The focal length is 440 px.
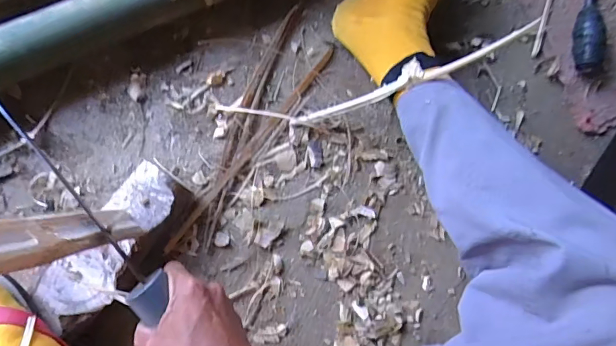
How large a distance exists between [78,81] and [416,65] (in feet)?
1.289

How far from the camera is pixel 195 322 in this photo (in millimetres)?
354

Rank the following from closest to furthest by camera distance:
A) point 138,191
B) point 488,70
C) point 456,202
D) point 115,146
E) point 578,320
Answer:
1. point 578,320
2. point 456,202
3. point 138,191
4. point 115,146
5. point 488,70

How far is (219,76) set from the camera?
0.548m

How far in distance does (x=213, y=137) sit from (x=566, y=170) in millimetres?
470

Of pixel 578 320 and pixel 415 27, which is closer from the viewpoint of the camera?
pixel 578 320

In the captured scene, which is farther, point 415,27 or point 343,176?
point 343,176

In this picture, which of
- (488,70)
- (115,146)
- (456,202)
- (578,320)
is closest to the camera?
(578,320)

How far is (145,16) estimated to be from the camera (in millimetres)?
517

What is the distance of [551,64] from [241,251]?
48.5 centimetres

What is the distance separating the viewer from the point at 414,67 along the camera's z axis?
1.588 ft

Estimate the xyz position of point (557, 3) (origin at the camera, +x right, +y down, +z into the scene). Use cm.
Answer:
(34.7, -23.7, 62.1)

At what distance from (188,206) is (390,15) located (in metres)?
0.321

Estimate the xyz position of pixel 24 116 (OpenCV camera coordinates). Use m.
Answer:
(-0.341, -0.068, 0.532)

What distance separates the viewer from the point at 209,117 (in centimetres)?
54.7

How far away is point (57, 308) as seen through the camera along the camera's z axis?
0.443m

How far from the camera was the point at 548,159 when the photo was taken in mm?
600

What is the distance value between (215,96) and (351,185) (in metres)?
0.202

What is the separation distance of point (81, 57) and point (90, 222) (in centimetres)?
24.6

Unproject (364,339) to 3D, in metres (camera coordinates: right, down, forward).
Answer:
(0.068, 0.199, 0.529)

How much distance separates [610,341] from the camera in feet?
1.022

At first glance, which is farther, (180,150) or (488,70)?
(488,70)

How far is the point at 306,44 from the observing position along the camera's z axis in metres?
0.570
